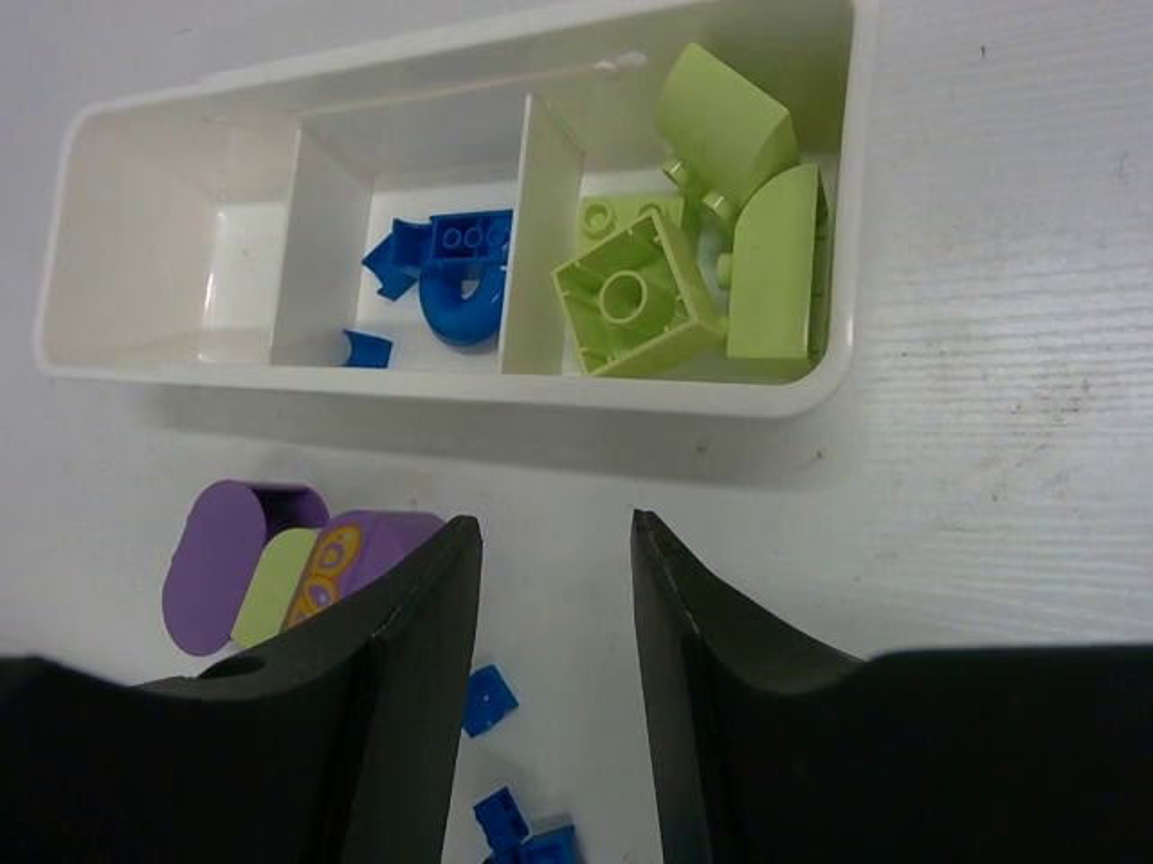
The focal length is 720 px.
Turn the image a quarter turn anticlockwise: which of the green block seen at (635, 296) or the yellow-green block seen at (285, 553) is then nearer the left-hand edge?
The green block.

If the camera rolled a half turn around its lens axis, which side of the image would the yellow-green block seen at (285, 553) be on, right or left?
Right.

In a photo editor, should I drag the yellow-green block seen at (285, 553) left or right to bring it horizontally closer to the green block seen at (635, 296)?
Right.

